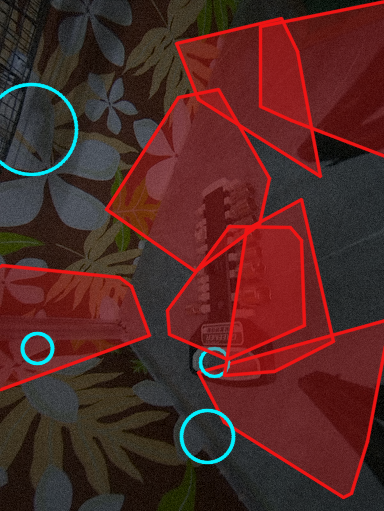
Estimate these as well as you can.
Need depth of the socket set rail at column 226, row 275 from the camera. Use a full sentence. The picture puts the socket set rail at column 226, row 275 at a depth of 31.7 centimeters.
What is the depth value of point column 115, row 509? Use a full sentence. Along the camera's viewing axis, point column 115, row 509 is 21.9 centimeters out.
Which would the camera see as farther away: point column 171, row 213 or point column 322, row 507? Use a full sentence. Of the pair point column 171, row 213 and point column 322, row 507, the one farther out is point column 171, row 213.
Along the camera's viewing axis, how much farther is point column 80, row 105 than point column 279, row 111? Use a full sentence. Point column 80, row 105 is farther from the camera than point column 279, row 111 by 6.6 centimeters.
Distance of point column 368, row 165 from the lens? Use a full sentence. Point column 368, row 165 has a depth from the camera of 24.5 centimeters.
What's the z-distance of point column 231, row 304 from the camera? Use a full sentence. The z-distance from the camera to point column 231, row 304 is 30.2 centimeters.
